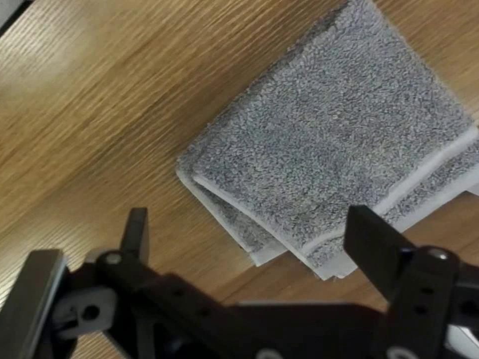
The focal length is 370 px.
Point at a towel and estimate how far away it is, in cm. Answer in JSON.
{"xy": [343, 128], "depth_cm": 28.3}
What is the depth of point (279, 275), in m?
0.37
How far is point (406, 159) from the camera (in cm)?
28.6
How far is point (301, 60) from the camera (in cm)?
26.4
